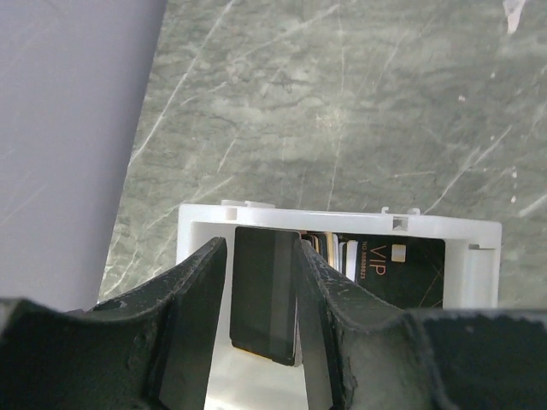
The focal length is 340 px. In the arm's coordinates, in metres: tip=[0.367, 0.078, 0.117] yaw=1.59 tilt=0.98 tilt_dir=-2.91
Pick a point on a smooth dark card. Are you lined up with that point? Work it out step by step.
Smooth dark card: pixel (262, 316)
Spot straight below the gripper: (319, 243)
Error right in the picture ≈ -0.038 m
Error up in the picture ≈ -0.051 m
Picture right, in the arm's axes = (cos(yaw), sin(yaw)) = (cos(1.59), sin(1.59)) = (-0.019, 1.000)
Picture up, in the arm's axes = (-sin(yaw), cos(yaw)) = (-1.000, -0.019)
Move = error right · picture right + error up · picture up = -0.038 · (-0.019, 1.000) + (-0.051) · (-1.000, -0.019) = (0.052, -0.037) m
New position = tip + move = (0.367, 0.078) + (0.052, -0.037) = (0.419, 0.041) m
Distance to move = √(0.052² + (-0.037)²) = 0.064 m
Lined up (within 0.02 m)? 0.064 ≥ 0.02, so no
